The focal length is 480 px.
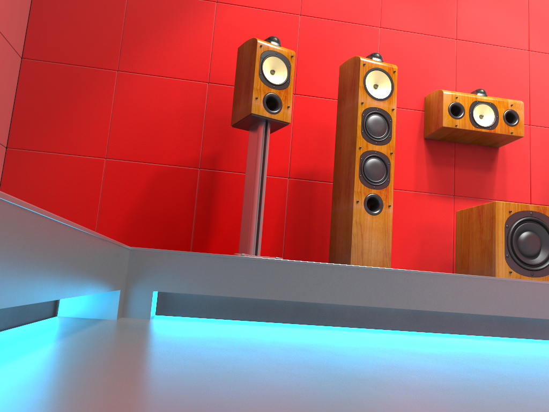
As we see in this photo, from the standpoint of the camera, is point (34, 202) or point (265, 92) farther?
point (34, 202)

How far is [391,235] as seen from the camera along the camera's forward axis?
2168mm

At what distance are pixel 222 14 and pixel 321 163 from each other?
3.43ft

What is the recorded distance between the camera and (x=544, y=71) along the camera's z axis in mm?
3046

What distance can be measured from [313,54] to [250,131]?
0.86 m

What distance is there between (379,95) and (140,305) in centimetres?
143

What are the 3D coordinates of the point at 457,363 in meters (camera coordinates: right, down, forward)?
(0.45, 0.39, 1.18)

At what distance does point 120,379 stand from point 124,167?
6.47 feet

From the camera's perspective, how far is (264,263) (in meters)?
1.80

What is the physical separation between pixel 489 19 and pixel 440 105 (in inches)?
33.6

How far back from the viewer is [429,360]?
120 centimetres

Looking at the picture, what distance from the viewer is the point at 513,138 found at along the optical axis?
2725mm

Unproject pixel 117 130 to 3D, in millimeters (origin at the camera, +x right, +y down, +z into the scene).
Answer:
(-851, -409, 2579)

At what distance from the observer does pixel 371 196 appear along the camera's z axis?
2160 mm

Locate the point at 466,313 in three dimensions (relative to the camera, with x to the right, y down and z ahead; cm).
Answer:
(85, 48, 211)

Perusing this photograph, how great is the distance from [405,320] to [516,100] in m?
1.53

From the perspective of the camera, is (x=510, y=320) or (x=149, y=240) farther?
(x=149, y=240)

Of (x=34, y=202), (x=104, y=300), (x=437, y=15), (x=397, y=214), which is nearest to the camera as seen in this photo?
(x=104, y=300)

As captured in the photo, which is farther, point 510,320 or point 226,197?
point 226,197

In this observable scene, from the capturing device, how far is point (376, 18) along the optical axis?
2919 mm

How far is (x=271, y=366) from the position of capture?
3.07 feet

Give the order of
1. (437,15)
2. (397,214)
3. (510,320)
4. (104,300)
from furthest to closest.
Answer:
1. (437,15)
2. (397,214)
3. (510,320)
4. (104,300)

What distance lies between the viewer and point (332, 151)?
275 cm
